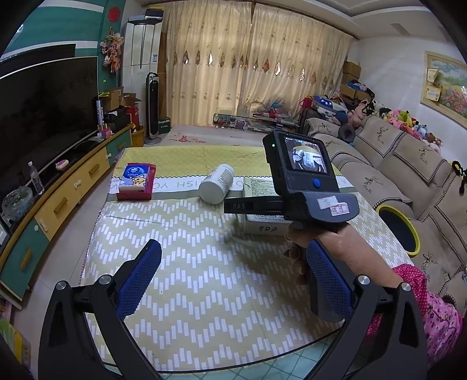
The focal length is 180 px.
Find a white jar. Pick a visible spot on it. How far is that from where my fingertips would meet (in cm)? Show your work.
Where the fingertips would meet: pixel (231, 239), depth ≈ 13.1 cm
White jar: pixel (214, 186), depth ≈ 29.6 cm
Forward = object depth − fingertip depth = 29.6 − 13.1 = 16.5 cm
Right of the fingertips ≈ -2.8 cm
Down from the fingertips ≈ -4.5 cm
Distance = √(forward² + right² + down²) = √(16.5² + (-2.8)² + (-4.5)²) = 17.3 cm
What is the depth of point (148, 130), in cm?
219.0
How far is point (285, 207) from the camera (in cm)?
17.1
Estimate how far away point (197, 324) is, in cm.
15.6
